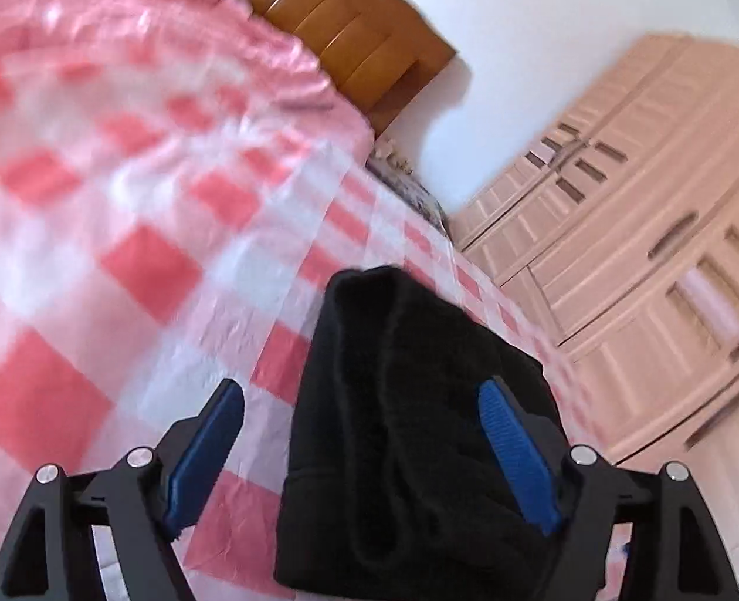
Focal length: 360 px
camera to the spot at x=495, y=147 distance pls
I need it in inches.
~66 in
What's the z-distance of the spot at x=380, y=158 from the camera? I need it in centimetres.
~159 cm
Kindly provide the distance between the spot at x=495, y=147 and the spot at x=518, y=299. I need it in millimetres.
~968 mm
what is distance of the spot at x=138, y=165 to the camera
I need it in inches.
~9 in
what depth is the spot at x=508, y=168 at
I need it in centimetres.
~169 cm
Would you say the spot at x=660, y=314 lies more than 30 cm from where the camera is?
yes
